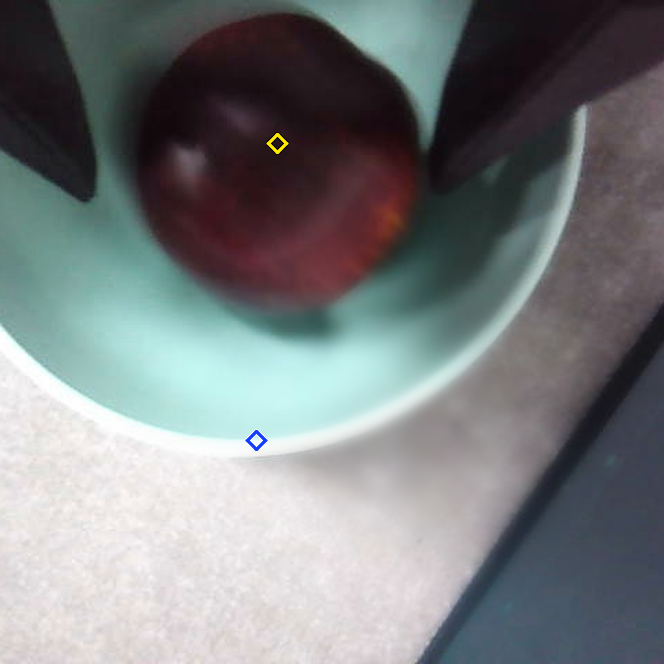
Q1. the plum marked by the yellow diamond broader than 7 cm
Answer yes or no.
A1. no

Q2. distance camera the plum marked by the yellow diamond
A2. Somewhere near 10.7 cm.

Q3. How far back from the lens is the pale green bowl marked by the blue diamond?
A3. It's about 12.2 cm away.

